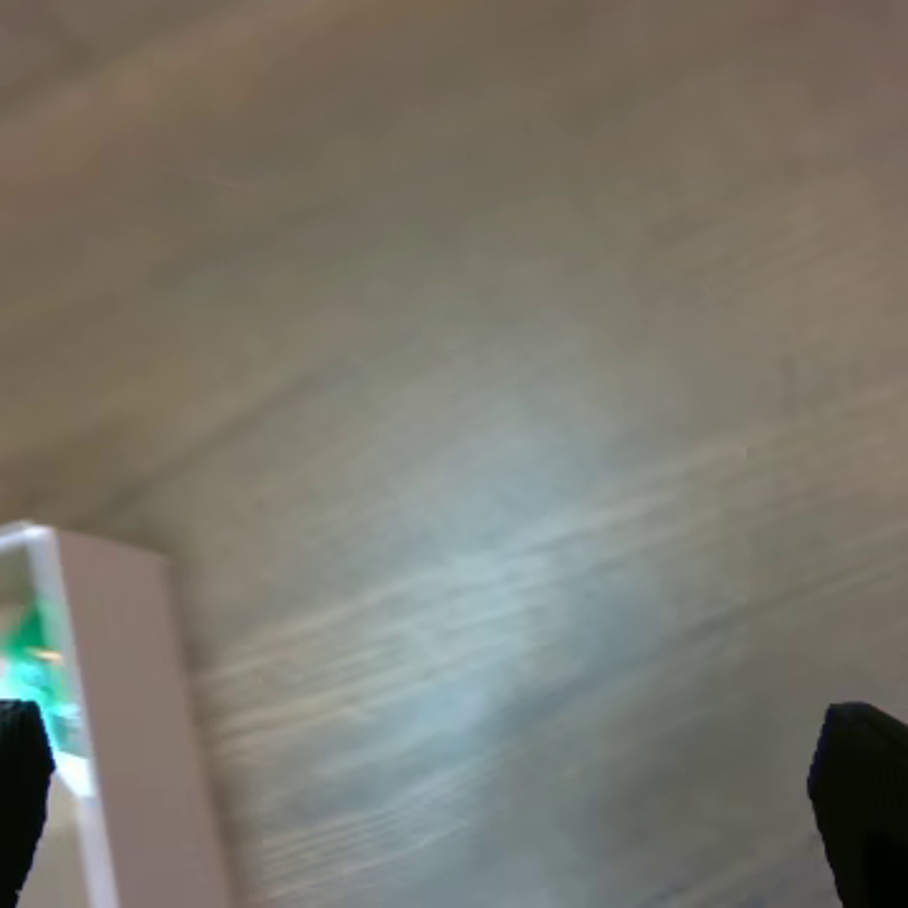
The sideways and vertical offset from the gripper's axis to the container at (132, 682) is 5 in left and 6 in down.
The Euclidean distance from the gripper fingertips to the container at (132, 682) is 11 in.
